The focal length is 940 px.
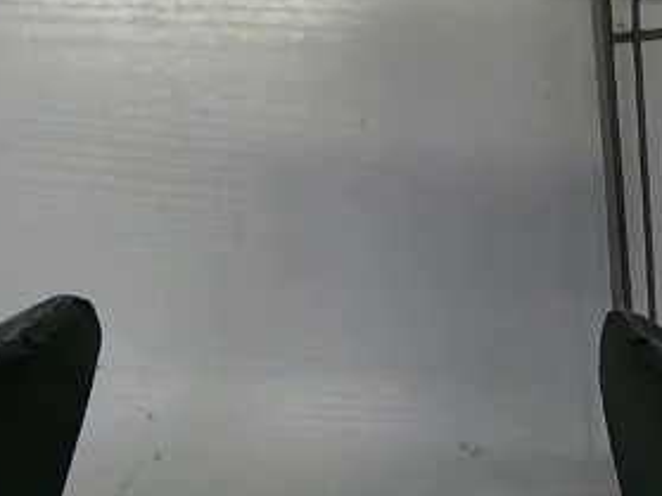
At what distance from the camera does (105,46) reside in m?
0.314

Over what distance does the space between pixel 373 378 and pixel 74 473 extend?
0.380 ft

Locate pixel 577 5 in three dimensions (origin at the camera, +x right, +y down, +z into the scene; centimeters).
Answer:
(8.2, -8.0, 30.3)

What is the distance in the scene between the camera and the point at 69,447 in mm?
145

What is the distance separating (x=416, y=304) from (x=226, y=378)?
0.240ft

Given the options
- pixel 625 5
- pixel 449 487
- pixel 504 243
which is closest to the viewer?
pixel 625 5

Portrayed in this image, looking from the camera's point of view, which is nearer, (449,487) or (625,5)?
(625,5)

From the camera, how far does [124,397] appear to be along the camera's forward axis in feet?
1.121

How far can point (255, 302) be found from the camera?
33.1 cm

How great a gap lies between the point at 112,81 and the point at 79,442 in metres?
0.131

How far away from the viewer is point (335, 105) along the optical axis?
315mm

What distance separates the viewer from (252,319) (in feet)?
1.092

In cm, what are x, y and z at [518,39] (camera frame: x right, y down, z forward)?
(6.3, -7.0, 30.7)

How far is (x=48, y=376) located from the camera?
0.133m

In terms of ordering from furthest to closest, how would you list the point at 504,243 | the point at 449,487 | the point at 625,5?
1. the point at 449,487
2. the point at 504,243
3. the point at 625,5

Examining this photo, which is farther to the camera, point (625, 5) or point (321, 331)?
point (321, 331)

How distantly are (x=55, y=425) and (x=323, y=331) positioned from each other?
0.199m

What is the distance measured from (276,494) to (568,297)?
12.9 cm

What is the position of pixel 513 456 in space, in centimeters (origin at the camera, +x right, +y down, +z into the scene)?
(6.7, 7.6, 34.0)

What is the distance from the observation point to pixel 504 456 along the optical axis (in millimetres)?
341

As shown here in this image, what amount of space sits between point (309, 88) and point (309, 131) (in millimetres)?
14

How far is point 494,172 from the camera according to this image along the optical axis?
12.48 inches
